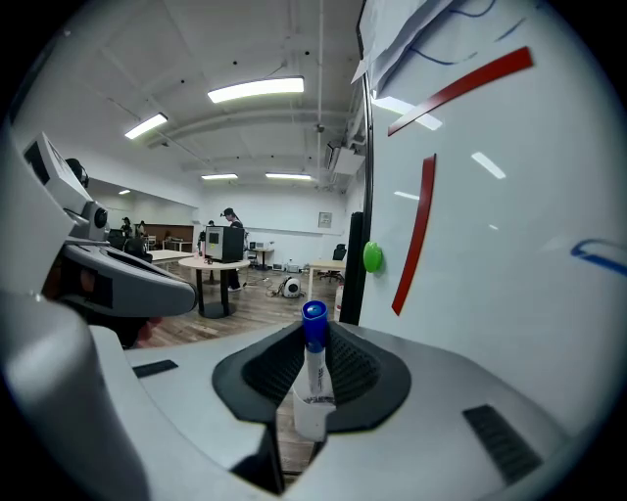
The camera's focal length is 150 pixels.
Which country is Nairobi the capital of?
Kenya
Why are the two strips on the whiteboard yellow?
The two strips on the whiteboard are red, not yellow.
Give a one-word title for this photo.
Workshop
I'd like the distance from the camera to point (220, 204). Answer in a sentence.
It's roughly 4.46 meters from the lens.
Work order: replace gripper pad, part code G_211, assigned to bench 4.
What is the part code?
The part code is G_211.
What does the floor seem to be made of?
Wood or wood-look planks
